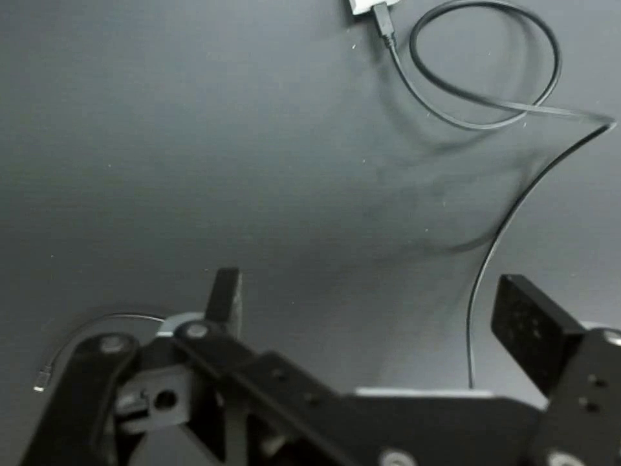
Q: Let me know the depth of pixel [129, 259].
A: Around 17.9 inches.
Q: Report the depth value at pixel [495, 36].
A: Around 15.5 inches.
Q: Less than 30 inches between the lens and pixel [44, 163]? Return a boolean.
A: True
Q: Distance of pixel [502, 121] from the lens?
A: Around 16.3 inches.
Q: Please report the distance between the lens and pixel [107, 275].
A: Around 18.1 inches.
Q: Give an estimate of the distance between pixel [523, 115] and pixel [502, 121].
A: Around 0.7 inches.
